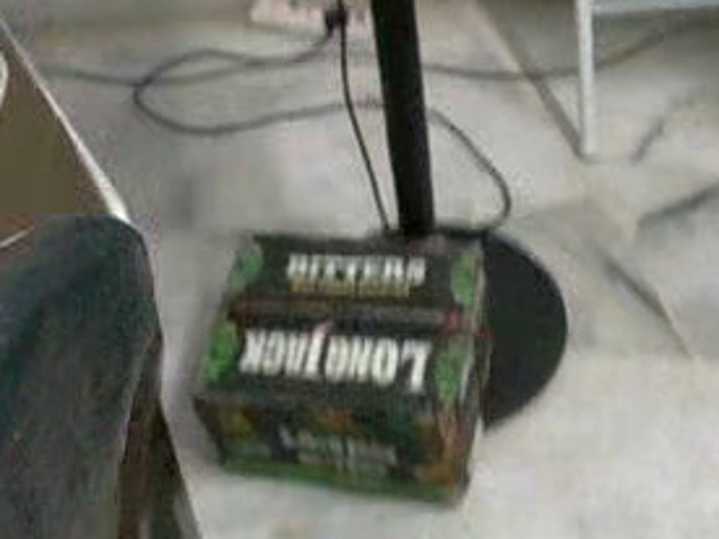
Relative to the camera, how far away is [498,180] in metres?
1.248

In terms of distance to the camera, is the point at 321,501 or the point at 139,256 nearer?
the point at 139,256

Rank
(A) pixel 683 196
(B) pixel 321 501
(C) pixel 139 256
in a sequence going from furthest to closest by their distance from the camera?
(A) pixel 683 196, (B) pixel 321 501, (C) pixel 139 256

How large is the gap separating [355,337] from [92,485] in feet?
2.691

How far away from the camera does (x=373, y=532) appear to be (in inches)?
37.38

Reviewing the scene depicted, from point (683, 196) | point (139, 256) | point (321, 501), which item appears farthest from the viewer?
point (683, 196)

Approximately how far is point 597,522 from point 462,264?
0.851 ft

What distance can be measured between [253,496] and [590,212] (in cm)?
50.7

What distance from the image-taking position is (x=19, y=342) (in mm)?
72

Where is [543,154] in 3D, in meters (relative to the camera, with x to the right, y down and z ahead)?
(0.224, -0.139, 1.280)

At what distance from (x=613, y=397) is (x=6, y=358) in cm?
100.9

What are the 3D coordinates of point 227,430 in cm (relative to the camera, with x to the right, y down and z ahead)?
(-11.3, 14.0, 93.7)

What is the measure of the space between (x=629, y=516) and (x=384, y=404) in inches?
10.23

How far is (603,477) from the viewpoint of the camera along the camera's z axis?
0.977m

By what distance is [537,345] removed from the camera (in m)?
1.062

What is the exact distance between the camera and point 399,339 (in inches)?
35.48

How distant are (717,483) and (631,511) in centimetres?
8.9

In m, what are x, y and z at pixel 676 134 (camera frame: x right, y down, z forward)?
(0.394, -0.168, 1.297)

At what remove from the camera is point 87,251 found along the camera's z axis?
0.286ft

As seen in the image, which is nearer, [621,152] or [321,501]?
[321,501]

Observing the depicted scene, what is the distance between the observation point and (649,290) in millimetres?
1128

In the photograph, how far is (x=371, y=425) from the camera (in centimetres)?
88.6
